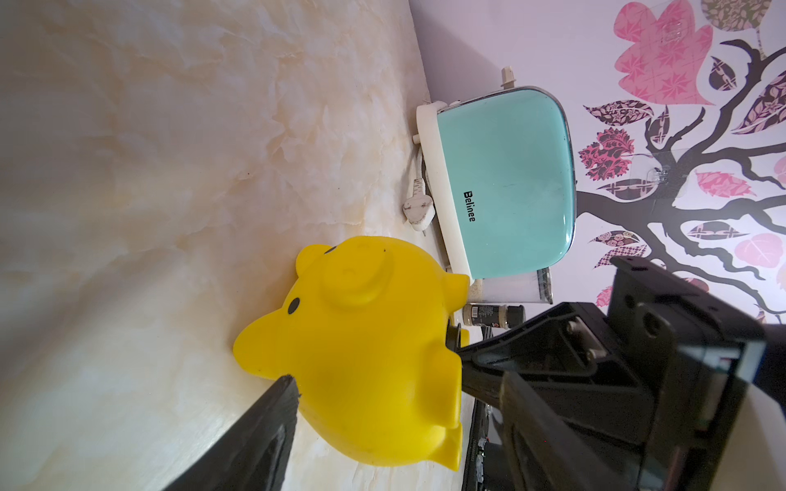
Question: Determine the physical width of the yellow piggy bank. [m]
Answer: 0.112

Question: How much distance separates the camera from the yellow piggy bank, in m?
Answer: 0.118

Question: Give the 3D distance separating the yellow piggy bank at (361,361) and the toaster at (505,182). [m]
Answer: 0.335

